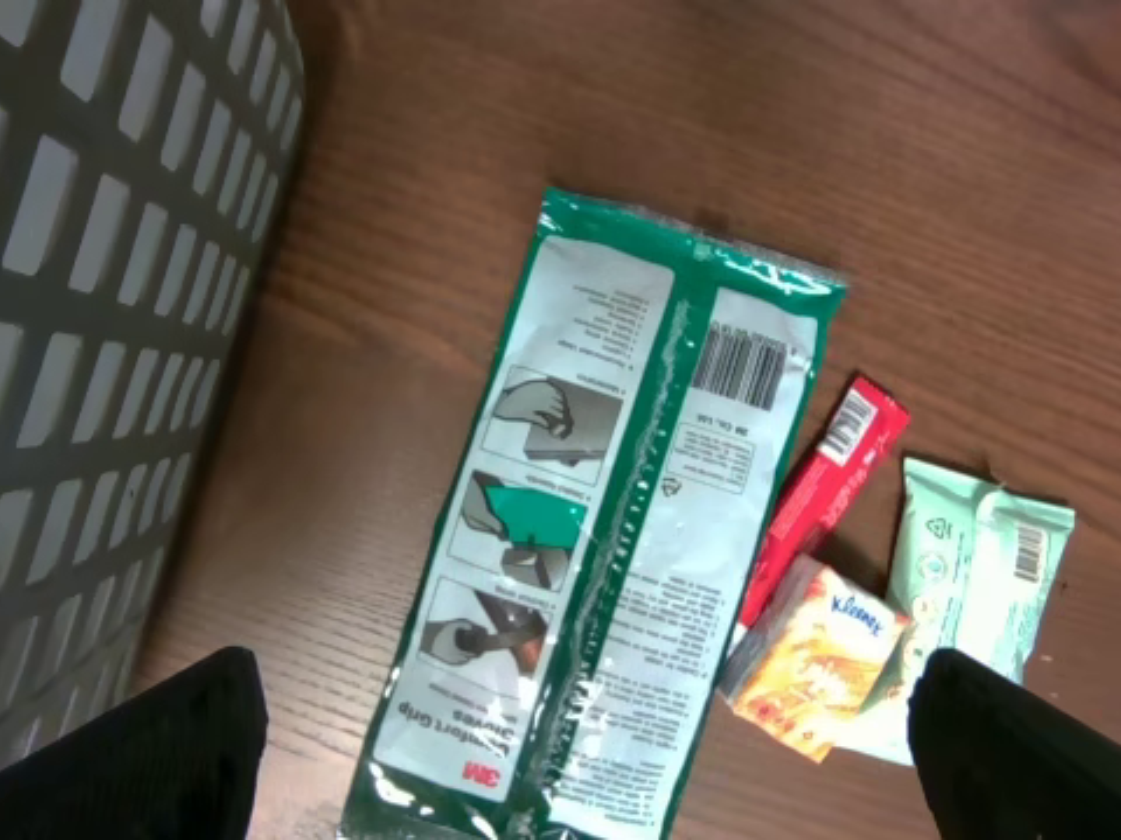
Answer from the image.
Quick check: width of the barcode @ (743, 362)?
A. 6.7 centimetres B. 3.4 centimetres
B

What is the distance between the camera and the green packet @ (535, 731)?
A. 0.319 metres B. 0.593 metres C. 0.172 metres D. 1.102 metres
A

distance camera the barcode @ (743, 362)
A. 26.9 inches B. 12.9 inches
B

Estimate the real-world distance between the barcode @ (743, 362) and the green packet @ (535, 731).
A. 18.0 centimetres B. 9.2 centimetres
A

